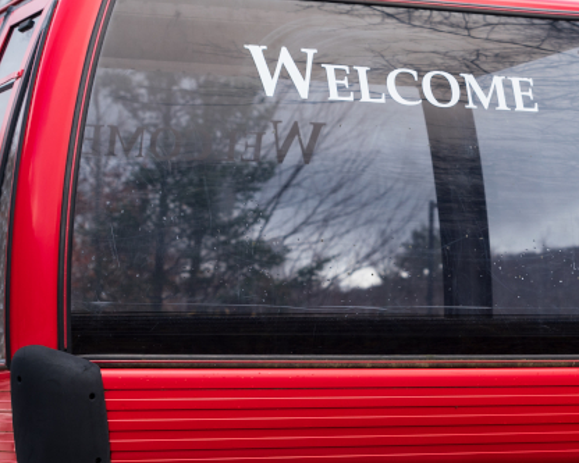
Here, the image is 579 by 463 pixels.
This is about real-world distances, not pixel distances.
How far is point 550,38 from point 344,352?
1.37 metres

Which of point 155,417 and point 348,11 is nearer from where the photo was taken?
point 155,417

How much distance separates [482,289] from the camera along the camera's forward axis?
3.69 metres

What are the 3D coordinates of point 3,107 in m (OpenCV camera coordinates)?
(-0.88, -0.38, 3.87)

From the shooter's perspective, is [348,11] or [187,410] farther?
[348,11]

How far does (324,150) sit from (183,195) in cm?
47

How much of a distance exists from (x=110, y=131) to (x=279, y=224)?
0.54m

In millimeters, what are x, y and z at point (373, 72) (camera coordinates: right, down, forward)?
(264, -496, 3851)

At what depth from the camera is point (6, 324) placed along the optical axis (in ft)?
10.9

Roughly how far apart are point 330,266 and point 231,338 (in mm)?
380

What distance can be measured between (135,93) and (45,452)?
3.47 ft

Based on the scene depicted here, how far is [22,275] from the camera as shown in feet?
10.8

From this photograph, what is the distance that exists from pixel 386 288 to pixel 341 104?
59cm

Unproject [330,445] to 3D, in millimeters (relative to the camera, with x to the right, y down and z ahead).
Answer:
(115, 606, 3446)

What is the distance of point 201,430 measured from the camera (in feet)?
10.9

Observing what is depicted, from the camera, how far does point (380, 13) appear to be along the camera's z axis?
3.97m

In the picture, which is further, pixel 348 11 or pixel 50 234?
pixel 348 11

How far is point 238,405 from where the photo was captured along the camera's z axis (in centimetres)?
335

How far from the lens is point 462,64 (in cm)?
396

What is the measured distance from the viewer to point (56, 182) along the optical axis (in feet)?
11.1

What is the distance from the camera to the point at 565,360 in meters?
3.70
